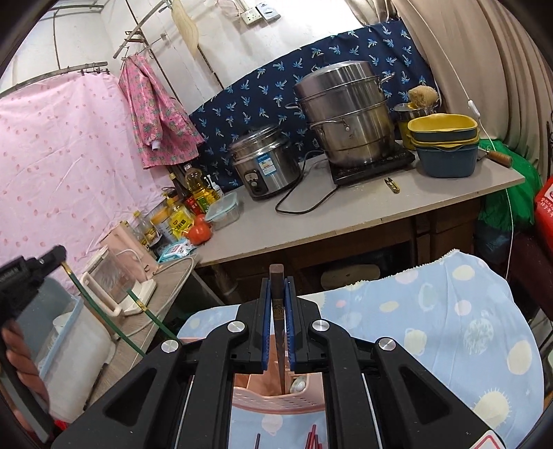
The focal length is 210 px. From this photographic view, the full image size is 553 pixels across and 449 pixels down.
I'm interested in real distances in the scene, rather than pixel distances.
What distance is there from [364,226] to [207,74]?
1104 mm

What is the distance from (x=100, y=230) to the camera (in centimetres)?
66.2

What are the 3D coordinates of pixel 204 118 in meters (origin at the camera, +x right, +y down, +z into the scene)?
(-0.380, -0.586, 0.950)

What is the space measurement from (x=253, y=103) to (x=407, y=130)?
677mm

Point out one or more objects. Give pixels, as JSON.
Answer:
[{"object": "dark brown chopstick", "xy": [281, 345]}, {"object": "white spoon", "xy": [298, 383]}, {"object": "blue patterned cloth", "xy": [467, 328]}]

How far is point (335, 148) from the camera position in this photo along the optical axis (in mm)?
607

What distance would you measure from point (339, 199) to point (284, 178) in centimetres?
27.2

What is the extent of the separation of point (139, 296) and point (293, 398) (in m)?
0.596

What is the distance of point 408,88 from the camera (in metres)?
0.603

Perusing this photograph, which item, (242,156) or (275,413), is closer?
(275,413)

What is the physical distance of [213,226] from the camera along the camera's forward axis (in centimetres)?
81.7

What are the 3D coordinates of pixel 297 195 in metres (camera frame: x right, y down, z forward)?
(0.068, -0.133, 0.759)

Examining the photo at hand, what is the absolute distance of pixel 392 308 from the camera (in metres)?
0.287

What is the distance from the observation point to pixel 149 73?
0.715 meters

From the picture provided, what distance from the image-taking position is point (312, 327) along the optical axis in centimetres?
7.5

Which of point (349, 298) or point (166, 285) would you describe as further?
point (166, 285)

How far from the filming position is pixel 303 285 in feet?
2.776

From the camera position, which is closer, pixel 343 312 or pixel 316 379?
pixel 316 379
